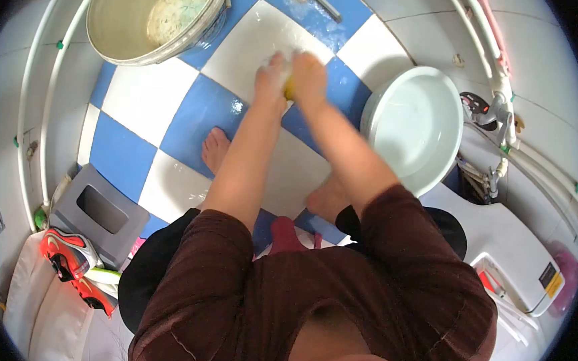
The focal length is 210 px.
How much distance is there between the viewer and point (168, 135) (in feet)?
1.62

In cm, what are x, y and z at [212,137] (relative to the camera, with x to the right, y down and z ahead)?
(-19.9, -11.3, 50.2)

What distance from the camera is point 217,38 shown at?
0.39m

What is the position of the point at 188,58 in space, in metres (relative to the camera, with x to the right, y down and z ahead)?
(-0.248, -0.304, 0.402)

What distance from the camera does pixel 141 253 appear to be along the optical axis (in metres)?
0.29

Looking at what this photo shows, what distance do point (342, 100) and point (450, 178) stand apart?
0.60 metres

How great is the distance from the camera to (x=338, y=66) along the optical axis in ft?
1.57

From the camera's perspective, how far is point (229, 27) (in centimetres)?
38.2

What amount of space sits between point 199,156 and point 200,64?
0.819 feet

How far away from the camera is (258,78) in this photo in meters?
0.33

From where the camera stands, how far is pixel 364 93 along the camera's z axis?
1.730 ft

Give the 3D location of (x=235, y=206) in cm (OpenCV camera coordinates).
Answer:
(-8.5, 4.2, 31.9)

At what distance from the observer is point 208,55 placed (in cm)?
40.9

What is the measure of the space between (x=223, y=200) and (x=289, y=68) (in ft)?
0.82

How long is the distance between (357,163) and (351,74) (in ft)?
1.07

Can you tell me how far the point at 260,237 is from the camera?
65.3cm

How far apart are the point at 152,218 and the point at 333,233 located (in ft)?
2.25
